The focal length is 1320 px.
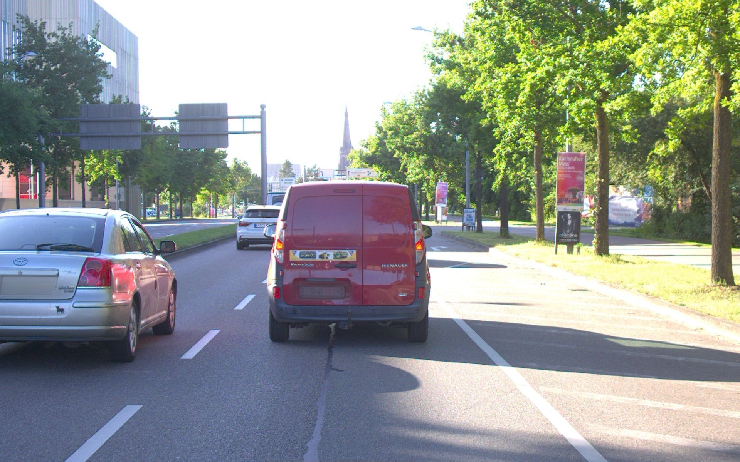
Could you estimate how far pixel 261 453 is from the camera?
806 centimetres

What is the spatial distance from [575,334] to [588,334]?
159 mm

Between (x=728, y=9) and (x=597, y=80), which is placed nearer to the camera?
(x=728, y=9)

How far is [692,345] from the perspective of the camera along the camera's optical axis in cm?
1466

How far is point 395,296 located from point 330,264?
28.8 inches

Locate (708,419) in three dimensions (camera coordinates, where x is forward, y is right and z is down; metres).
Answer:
(9.56, 2.47, 1.39)

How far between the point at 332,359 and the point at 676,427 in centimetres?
444

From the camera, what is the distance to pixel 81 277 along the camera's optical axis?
11.1m

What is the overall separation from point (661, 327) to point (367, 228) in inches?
198

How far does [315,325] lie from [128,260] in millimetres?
2257

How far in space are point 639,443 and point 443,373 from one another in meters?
3.65

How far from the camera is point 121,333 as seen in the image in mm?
11445

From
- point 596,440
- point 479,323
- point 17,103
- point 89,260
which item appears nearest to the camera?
point 596,440

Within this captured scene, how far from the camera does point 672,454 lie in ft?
26.7

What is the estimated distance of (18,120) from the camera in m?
69.1

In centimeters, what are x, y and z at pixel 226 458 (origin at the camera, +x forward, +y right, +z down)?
(793, -85, 139)

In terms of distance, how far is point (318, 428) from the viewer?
9.02 m

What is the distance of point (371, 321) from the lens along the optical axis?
13.4 m

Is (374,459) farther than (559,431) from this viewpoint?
No

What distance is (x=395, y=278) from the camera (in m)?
13.5

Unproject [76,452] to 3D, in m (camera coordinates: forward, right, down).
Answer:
(7.99, -1.76, 1.36)

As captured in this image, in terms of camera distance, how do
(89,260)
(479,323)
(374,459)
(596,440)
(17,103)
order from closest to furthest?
(374,459) → (596,440) → (89,260) → (479,323) → (17,103)
